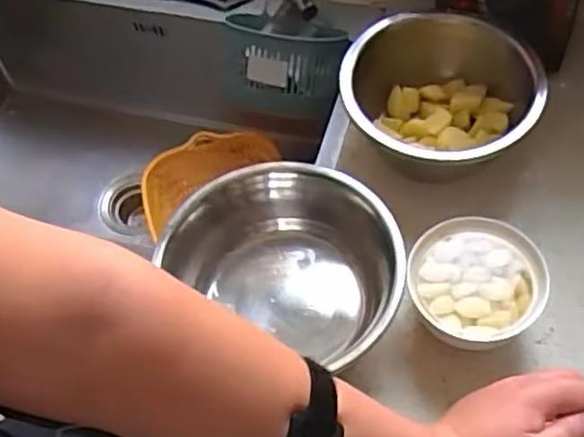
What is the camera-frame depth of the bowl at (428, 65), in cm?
76.9
